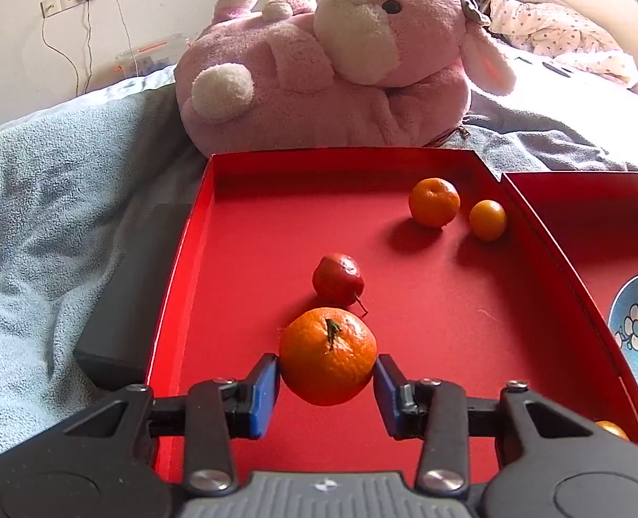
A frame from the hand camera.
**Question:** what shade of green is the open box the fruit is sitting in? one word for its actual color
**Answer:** Red

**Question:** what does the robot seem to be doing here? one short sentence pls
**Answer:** It seems to be picking up or placing an orange in a red box.

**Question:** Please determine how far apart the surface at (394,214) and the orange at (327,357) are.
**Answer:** 19.7 centimetres.

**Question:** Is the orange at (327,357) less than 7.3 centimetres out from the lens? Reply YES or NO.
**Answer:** NO.

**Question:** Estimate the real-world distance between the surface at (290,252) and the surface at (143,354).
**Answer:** 12.3 centimetres.

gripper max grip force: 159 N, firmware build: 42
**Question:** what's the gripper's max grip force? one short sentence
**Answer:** The gripper's max grip force is 159 N.

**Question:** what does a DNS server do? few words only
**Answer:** Translates domain names to IP addresses

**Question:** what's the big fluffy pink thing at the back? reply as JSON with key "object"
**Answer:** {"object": "plush toy"}

